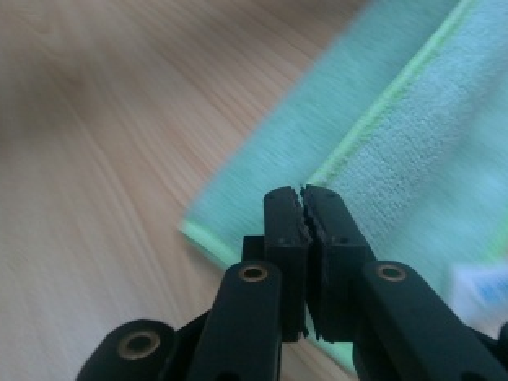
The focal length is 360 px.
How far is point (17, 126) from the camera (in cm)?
22.5
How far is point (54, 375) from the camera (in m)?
0.146
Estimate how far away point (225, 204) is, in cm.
17.2
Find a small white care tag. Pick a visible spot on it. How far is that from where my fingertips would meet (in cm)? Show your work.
Where the fingertips would meet: at (296, 215), depth ≈ 11.2 cm
Small white care tag: at (500, 287), depth ≈ 13.4 cm
Ahead = object depth − fingertip depth = 13.4 − 11.2 = 2.2 cm
Right of the fingertips ≈ 8.0 cm
Down from the fingertips ≈ 2.9 cm
Straight-line distance = √(ahead² + right² + down²) = √(2.2² + 8.0² + 2.9²) = 8.8 cm
